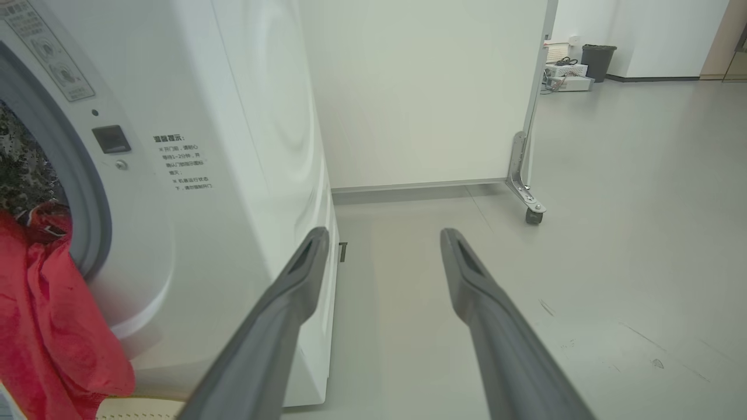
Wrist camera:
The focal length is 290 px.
If this photo were mirrored left-to-right, would the caster appear on the left or right of the printed notice? -> Left
In a depth image where larger numbers mean farther from the camera, which would have the smaller value, the caster or the printed notice? -> The printed notice
Which side of the caster needs a block so the printed notice can't slide sideways into it, right or left, from the camera's view? -> Left
Once the photo is flipped left to right, which side of the frame holds the dark bin located at (597, 53), right or left? -> Left
If you stood in front of the camera, facing it, which way, right or left, would you turn your head to look straight at the dark bin located at (597, 53)? -> Left
Moving straight at a fixed speed, which of the caster or the printed notice would take the camera more seconds to touch? -> The caster
